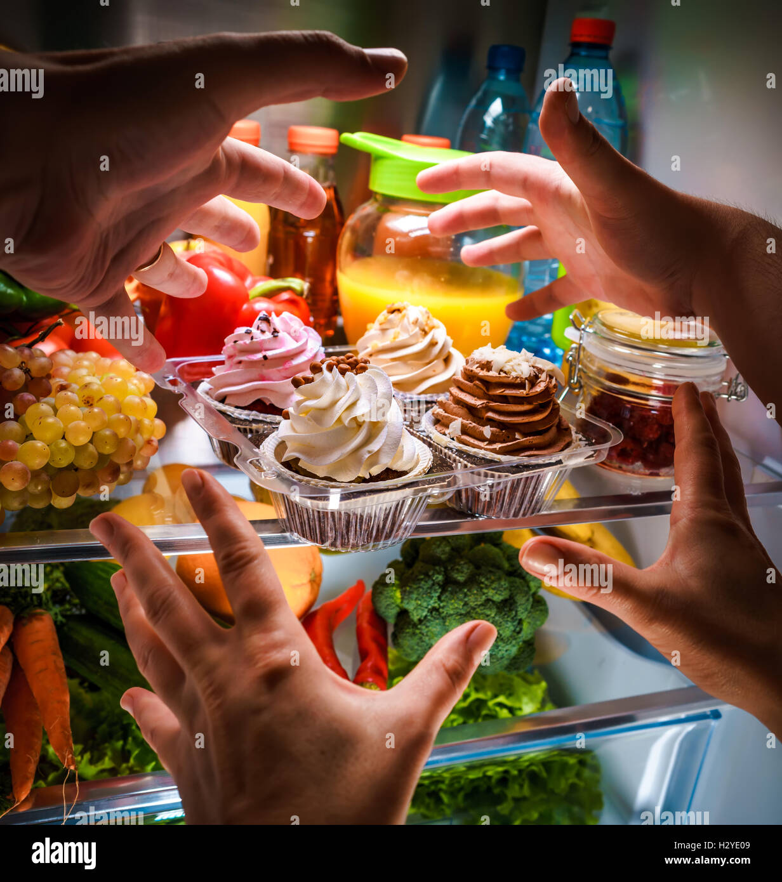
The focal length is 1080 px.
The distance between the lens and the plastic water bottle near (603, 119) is 0.713 m.
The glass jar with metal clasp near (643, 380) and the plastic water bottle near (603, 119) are 0.231 m apart.
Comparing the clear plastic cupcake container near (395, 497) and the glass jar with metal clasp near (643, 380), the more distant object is the glass jar with metal clasp.
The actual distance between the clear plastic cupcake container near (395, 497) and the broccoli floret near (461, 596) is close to 0.145 m.
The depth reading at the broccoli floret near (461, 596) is 0.610 m.
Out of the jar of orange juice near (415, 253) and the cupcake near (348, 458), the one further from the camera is the jar of orange juice.
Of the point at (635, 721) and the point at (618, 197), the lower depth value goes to the point at (618, 197).
